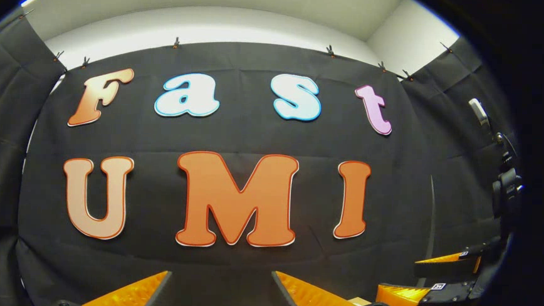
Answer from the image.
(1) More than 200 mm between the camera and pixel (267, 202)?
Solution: yes
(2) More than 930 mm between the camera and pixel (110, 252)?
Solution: no
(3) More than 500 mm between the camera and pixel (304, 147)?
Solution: yes
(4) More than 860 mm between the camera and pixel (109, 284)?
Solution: no
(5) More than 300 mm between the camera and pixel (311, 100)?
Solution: yes
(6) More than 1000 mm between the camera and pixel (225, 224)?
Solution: no
